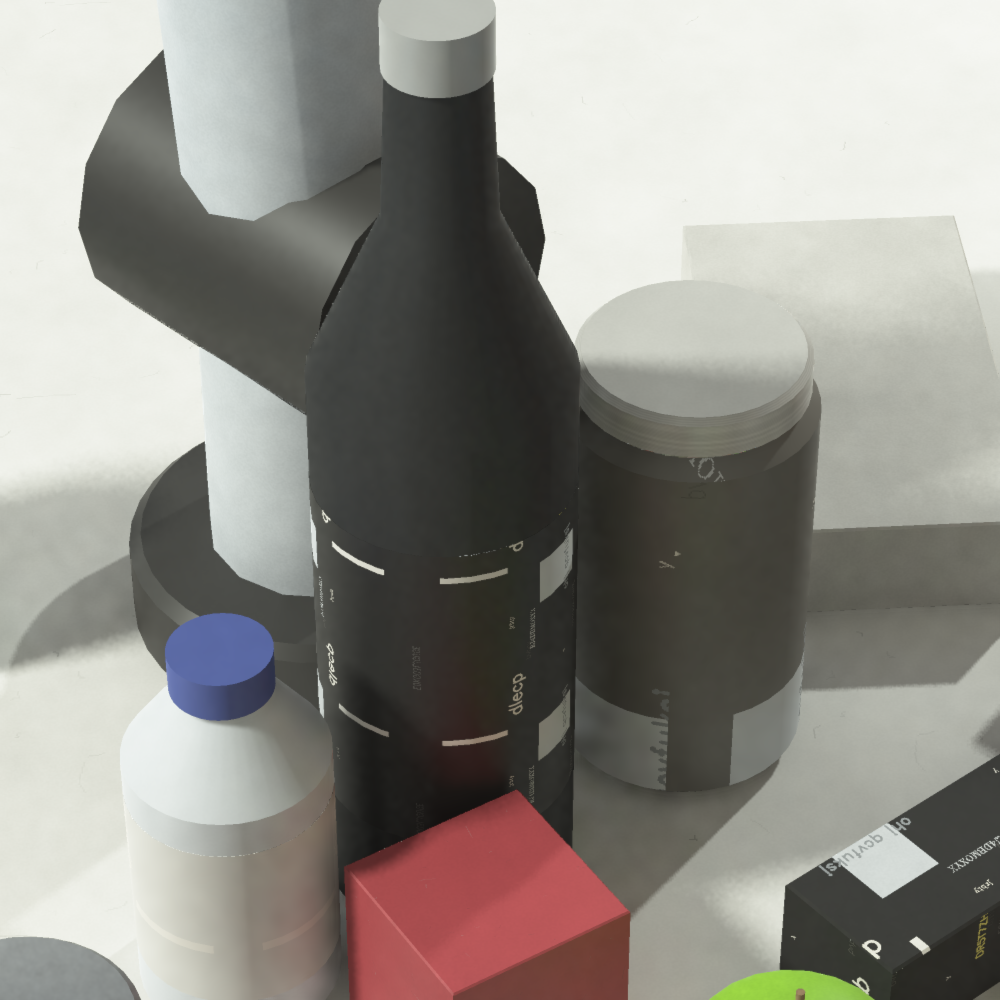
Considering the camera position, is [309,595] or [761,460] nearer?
[761,460]

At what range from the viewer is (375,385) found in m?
0.954

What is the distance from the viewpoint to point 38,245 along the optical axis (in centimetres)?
134.7

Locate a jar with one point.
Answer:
[693,533]

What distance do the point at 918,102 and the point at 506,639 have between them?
0.492 meters

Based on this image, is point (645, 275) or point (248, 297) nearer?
point (248, 297)

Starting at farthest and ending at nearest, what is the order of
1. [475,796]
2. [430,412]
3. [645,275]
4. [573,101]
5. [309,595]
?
1. [573,101]
2. [645,275]
3. [309,595]
4. [475,796]
5. [430,412]

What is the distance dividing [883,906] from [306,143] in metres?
0.275

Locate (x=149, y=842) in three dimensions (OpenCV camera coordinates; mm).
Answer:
(-98, 96, 1003)

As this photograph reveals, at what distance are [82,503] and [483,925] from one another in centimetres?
29.6

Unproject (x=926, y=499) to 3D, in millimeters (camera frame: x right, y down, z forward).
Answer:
(140, 0, 1175)

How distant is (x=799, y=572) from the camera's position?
1.080 m

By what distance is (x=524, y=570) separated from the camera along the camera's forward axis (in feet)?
3.248

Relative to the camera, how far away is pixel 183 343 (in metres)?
1.300

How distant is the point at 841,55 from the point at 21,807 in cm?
51.9

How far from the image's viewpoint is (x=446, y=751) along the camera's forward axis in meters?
1.024

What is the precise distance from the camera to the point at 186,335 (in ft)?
3.568

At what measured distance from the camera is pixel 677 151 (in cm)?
139.5
